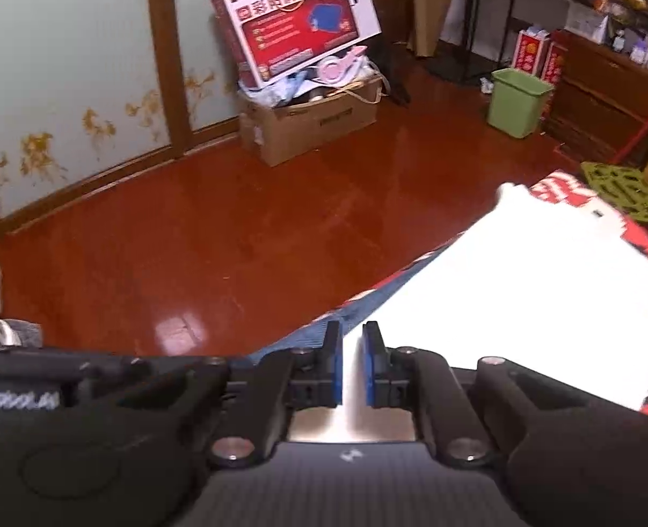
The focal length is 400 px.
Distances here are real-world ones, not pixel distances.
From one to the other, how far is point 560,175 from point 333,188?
0.86 metres

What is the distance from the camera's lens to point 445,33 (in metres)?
2.09

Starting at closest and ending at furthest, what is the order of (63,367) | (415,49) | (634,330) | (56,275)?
(63,367) → (634,330) → (56,275) → (415,49)

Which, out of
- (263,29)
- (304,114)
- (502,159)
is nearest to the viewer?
(263,29)

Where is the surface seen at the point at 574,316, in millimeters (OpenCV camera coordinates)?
(120, 28, 164)

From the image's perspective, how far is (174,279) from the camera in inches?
37.37

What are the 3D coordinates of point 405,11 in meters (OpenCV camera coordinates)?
(0.475, -1.522, 2.036)

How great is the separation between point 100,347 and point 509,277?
894 mm

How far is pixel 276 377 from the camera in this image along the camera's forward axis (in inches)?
3.29

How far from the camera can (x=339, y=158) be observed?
4.298 ft

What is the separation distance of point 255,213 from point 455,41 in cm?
178.8

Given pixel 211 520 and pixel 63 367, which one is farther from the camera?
pixel 63 367

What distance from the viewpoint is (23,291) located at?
88.9 cm

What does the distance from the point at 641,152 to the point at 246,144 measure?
1517mm

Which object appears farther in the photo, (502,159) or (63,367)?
(502,159)

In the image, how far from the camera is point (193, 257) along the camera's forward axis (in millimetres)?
1000

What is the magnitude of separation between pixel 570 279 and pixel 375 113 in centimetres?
138.8

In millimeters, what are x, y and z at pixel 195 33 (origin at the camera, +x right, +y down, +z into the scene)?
(-415, -708, 1054)

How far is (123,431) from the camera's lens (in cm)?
5.7

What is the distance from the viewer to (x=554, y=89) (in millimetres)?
1437

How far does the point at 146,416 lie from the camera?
2.46 inches

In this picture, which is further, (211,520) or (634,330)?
(634,330)

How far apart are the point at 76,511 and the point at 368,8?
150.3 cm
